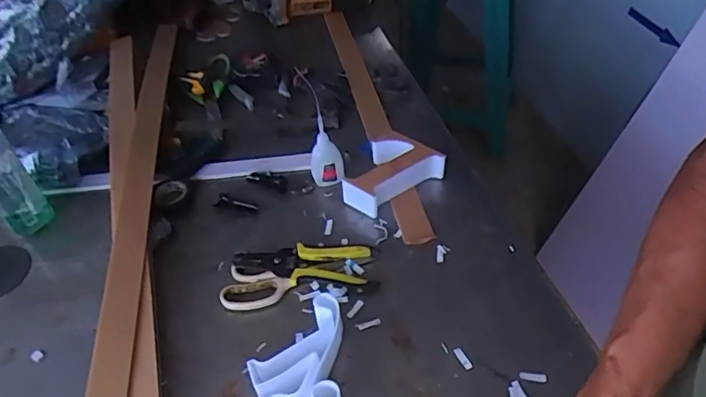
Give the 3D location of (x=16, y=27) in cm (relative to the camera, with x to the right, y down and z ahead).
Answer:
(-55.0, -28.0, 91.0)

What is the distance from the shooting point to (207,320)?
0.650 m

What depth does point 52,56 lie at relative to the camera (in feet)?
3.155

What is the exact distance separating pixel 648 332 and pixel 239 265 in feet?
1.454

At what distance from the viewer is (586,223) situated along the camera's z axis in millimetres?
1428

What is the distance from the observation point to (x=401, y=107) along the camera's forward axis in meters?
0.902

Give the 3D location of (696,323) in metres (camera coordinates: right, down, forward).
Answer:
(0.255, 0.092, 0.413)

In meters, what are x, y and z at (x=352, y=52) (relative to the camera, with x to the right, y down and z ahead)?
(-0.001, -0.319, 1.222)

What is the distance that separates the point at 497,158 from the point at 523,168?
0.441 ft

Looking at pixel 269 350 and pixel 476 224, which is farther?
pixel 476 224

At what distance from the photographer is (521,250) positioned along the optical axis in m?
0.686

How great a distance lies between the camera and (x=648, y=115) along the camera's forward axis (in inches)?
51.65

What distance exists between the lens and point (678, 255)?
418mm

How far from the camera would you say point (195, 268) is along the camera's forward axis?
27.61 inches

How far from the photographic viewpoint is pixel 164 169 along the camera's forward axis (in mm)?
825

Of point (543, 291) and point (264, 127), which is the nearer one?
point (543, 291)

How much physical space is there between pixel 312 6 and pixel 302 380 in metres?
0.835

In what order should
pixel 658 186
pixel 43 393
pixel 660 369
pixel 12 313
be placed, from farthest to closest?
pixel 658 186 → pixel 12 313 → pixel 43 393 → pixel 660 369

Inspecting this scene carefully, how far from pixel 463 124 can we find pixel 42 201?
146.0cm

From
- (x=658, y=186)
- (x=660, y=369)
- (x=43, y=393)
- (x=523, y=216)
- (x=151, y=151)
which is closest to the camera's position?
(x=660, y=369)

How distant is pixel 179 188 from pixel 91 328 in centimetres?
22.0

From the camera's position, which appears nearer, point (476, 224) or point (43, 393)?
point (43, 393)

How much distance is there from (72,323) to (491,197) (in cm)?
55.7
